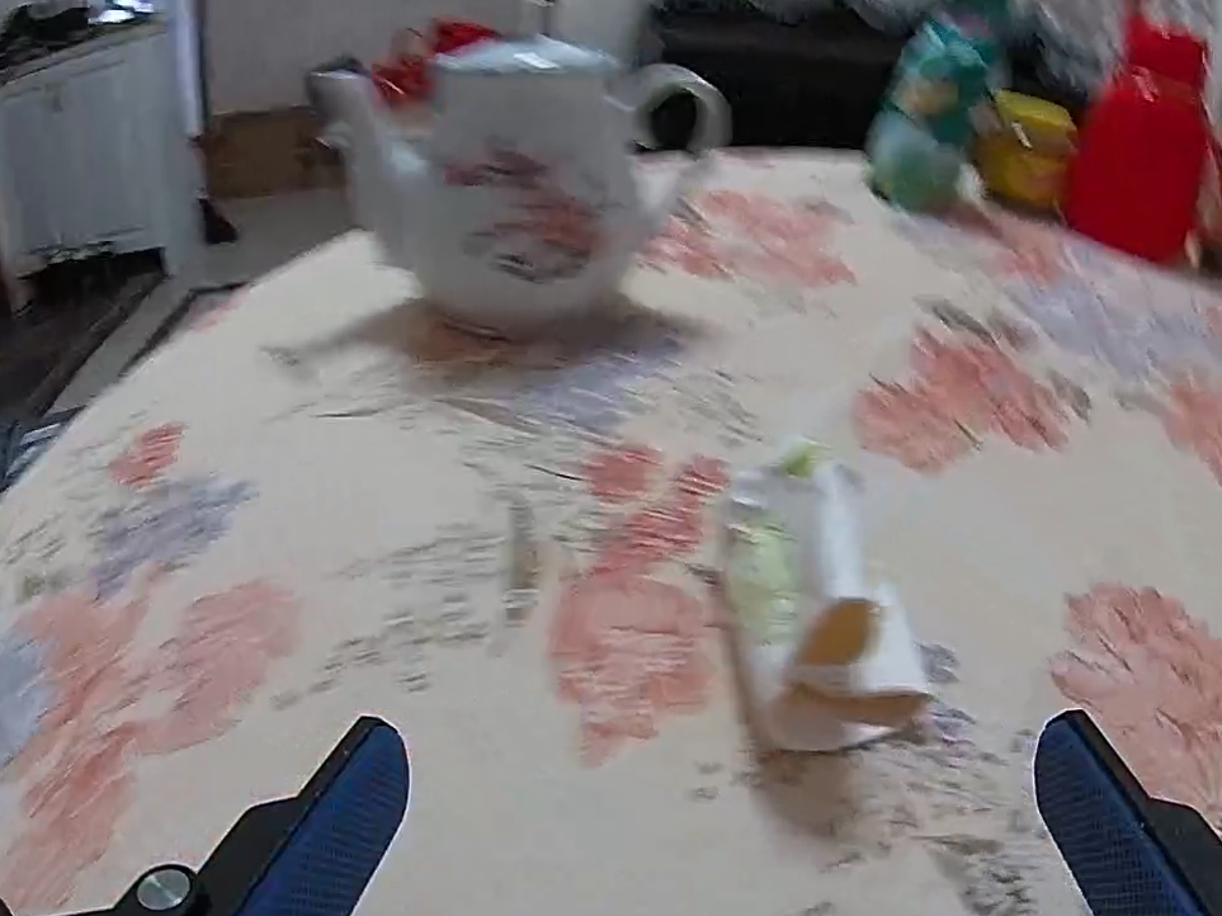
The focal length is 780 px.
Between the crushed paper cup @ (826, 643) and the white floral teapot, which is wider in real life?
the white floral teapot
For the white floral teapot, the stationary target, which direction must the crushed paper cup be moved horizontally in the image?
left
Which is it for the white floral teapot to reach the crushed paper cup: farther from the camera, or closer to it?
closer
